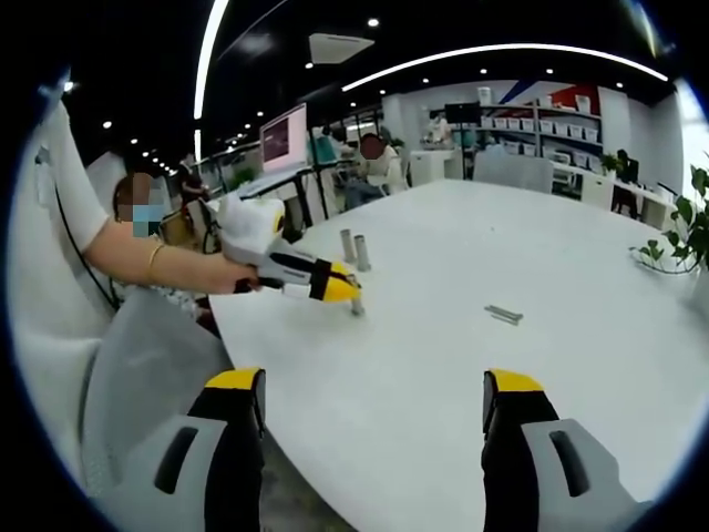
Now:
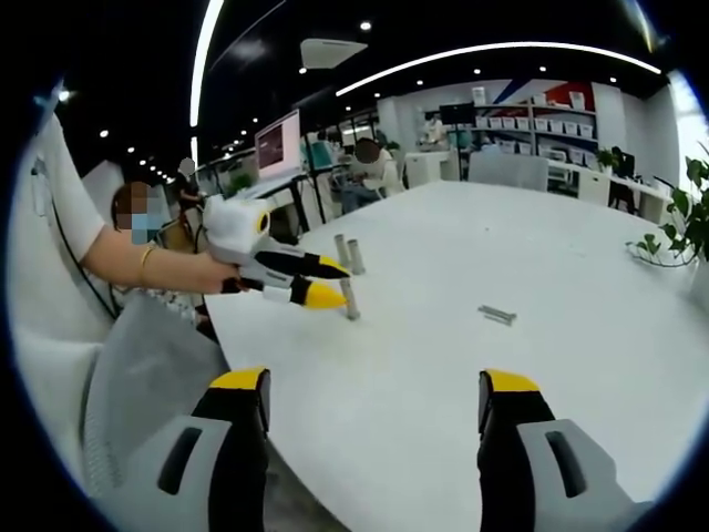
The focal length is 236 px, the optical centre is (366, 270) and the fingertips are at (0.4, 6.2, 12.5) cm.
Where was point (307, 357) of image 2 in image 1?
[309, 353]
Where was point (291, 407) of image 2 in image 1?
[294, 404]
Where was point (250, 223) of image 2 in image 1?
[267, 223]
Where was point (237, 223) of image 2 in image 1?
[254, 223]
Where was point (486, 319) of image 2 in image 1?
[493, 318]
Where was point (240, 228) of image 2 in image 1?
[257, 229]
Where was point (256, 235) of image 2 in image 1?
[272, 235]
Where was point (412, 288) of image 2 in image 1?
[418, 286]
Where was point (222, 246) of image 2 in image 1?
[236, 246]
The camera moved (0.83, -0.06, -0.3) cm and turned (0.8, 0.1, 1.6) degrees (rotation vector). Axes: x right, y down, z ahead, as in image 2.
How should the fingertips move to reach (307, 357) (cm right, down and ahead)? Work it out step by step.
Match in image 1: (309, 353)
Lens distortion: small
With the camera's turn undone = (309, 353) rotated by (-0.8, -0.1, -1.6) degrees = (311, 358)
Shift in x = 311 - 307 = 4 px, too small to triangulate
Depth ≈ 27.9 cm
Right of the camera ≈ -7.5 cm
Down from the camera ≈ 11.1 cm
Offset = (right, down, depth) - fingertips = (-7.5, 11.1, 27.9) - (0.4, 6.2, 12.5) = (-7.9, 4.9, 15.4) cm
Is that point where the fingertips would close? no
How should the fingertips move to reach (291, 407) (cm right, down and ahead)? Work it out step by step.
Match in image 1: (294, 404)
Lens distortion: too large to triangulate
Depth ≈ 21.4 cm
Right of the camera ≈ -8.0 cm
Down from the camera ≈ 14.8 cm
Offset = (right, down, depth) - fingertips = (-8.0, 14.8, 21.4) - (0.4, 6.2, 12.5) = (-8.4, 8.6, 8.9) cm
Is that point where the fingertips would close? no
